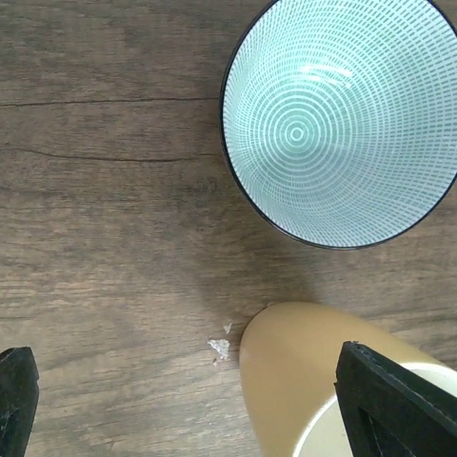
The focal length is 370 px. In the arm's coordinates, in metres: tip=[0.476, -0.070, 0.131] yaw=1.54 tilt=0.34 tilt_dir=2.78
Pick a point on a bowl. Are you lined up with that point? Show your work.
Bowl: pixel (347, 109)
Spot straight below the gripper: (162, 270)
Offset right in the image ≈ 0.096 m
Offset up in the image ≈ 0.086 m
Image right, in the arm's axes = (cos(yaw), sin(yaw)) = (cos(1.54), sin(1.54)) = (0.031, 1.000)
Image up, in the arm's axes = (-sin(yaw), cos(yaw)) = (-1.000, 0.031)
Move = offset right × image right + offset up × image up = 0.096 × (0.031, 1.000) + 0.086 × (-1.000, 0.031) = (-0.083, 0.099) m
Target = tip + move = (0.476, -0.070) + (-0.083, 0.099) = (0.393, 0.029) m
Length of the move = √((-0.083)² + 0.099²) = 0.129 m
Lined up (within 0.02 m)? 0.129 ≥ 0.02, so no
